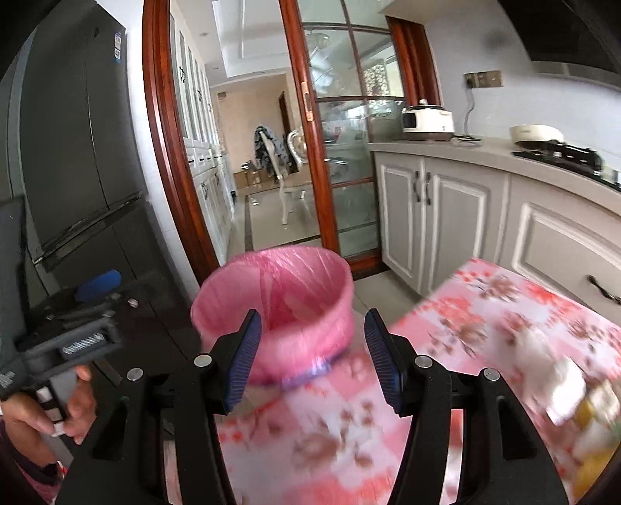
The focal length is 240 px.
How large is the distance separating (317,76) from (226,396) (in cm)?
136.9

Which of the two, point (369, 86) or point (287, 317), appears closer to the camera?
point (287, 317)

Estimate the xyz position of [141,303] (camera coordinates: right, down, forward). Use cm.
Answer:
(-11.4, 3.1, 12.7)

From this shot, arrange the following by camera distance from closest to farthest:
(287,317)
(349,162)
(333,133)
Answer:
(287,317)
(333,133)
(349,162)

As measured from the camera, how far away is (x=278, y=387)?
0.258m

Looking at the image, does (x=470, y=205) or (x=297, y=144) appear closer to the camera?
(x=470, y=205)

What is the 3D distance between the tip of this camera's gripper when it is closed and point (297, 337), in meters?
0.114

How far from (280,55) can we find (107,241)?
449.1 cm

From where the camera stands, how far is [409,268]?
1.103 meters

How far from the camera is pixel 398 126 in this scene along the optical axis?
1244 mm

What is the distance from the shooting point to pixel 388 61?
40.68 inches

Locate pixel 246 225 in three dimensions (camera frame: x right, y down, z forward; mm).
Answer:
(-804, -379, 2804)

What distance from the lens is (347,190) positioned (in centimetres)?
133.5

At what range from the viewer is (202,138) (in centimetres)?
182.3

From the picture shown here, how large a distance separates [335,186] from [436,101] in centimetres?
84.1

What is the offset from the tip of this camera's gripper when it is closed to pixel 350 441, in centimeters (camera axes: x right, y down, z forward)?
(3.6, 14.4, 5.3)

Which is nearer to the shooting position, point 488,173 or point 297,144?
point 488,173

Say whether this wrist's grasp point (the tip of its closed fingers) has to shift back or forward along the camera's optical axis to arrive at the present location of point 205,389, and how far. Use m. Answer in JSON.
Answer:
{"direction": "back", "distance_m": 0.063}

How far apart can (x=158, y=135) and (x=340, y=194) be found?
1.020m

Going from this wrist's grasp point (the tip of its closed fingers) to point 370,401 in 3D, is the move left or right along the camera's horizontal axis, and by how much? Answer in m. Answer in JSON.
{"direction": "right", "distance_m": 0.061}

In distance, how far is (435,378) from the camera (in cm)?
6.6

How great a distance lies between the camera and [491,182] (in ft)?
1.650

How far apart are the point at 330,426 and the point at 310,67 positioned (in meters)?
1.385

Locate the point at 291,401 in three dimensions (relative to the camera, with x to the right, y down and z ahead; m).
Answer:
(-0.024, 0.165, 0.237)

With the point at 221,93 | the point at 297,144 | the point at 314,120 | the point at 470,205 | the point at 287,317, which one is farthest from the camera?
the point at 221,93

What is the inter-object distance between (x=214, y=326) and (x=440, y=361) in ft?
1.046

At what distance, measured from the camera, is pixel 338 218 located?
1.396 metres
